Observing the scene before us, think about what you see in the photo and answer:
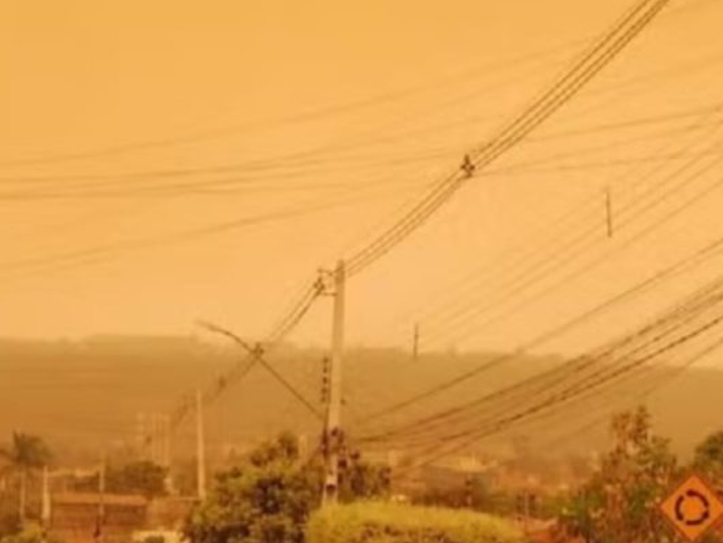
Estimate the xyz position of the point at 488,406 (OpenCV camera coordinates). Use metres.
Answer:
(3.37, 3.59, 62.40)

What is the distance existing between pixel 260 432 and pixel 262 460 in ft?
21.7

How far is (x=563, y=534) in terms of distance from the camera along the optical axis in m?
40.3

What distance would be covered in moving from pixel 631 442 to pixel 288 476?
83.9ft

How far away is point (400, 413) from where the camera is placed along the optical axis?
79.8 metres

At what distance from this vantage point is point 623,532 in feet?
119

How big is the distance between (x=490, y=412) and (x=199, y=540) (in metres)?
8.48

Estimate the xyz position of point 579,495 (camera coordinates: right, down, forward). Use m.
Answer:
(3.50, 3.59, 37.58)

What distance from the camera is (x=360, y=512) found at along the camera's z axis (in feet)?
168

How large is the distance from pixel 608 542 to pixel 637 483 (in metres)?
1.17

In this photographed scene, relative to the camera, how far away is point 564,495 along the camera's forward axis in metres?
38.5

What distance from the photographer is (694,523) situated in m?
30.4

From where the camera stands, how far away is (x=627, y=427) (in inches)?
1471

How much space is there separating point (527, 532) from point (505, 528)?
12.4ft

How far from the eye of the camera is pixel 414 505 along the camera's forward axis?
53485mm

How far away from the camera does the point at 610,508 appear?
36549 millimetres

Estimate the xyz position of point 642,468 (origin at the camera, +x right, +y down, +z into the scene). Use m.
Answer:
(4.39, 3.06, 36.52)
